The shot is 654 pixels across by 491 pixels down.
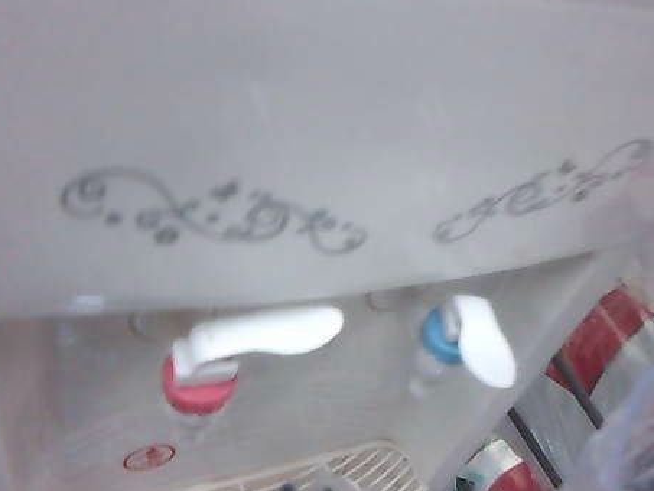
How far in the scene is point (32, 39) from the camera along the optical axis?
12.7cm

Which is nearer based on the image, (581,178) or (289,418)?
(581,178)

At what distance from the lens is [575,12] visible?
6.46 inches

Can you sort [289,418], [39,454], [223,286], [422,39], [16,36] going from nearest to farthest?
[16,36] → [422,39] → [223,286] → [39,454] → [289,418]

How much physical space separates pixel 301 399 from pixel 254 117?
234mm

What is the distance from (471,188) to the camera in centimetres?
20.0

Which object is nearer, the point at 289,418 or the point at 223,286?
the point at 223,286

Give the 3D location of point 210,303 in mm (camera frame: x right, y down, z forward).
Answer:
(-35, 18, 199)

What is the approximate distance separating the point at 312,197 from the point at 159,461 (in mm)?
237

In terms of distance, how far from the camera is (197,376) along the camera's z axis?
8.48 inches

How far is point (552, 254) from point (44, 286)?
0.177 m

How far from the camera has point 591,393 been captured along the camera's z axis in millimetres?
595

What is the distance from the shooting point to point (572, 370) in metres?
0.614

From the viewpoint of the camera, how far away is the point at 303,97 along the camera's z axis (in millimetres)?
155

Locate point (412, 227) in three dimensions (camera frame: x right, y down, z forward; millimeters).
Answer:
(27, -6, 204)

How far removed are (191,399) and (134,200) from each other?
8.4 cm

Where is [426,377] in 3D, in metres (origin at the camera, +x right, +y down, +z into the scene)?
(0.043, 0.057, 0.279)

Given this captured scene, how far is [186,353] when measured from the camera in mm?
213

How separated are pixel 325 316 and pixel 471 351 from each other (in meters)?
0.055

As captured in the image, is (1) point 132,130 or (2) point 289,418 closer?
(1) point 132,130

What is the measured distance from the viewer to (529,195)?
0.214 m

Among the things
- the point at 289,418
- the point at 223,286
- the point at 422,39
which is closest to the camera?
the point at 422,39
